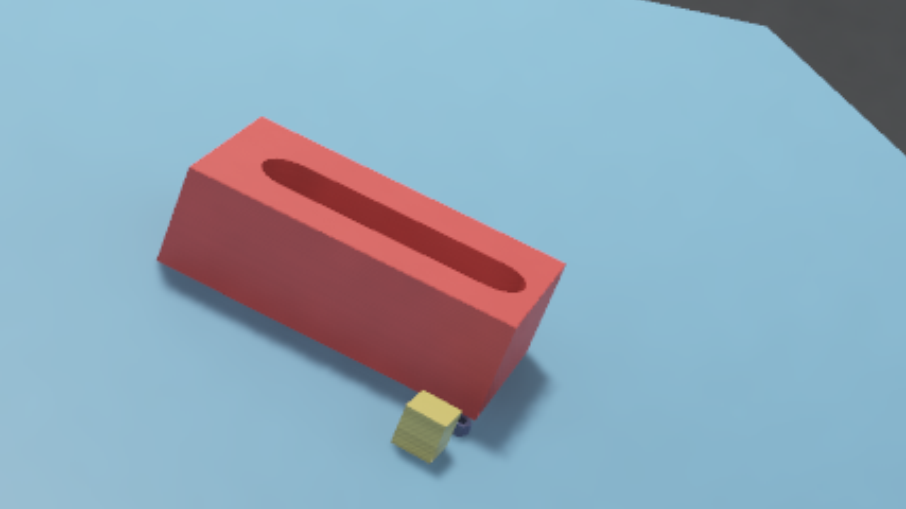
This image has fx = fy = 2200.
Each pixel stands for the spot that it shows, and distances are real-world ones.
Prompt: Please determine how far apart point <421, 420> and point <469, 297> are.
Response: 8.2 centimetres

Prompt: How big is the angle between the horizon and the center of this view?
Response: 24°

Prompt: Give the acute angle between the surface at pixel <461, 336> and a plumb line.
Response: 0°

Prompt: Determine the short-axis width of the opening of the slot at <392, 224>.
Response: 3.7 centimetres

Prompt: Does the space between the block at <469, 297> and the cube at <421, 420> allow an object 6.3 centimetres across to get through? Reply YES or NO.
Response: NO

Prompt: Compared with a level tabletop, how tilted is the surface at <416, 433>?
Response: 90°

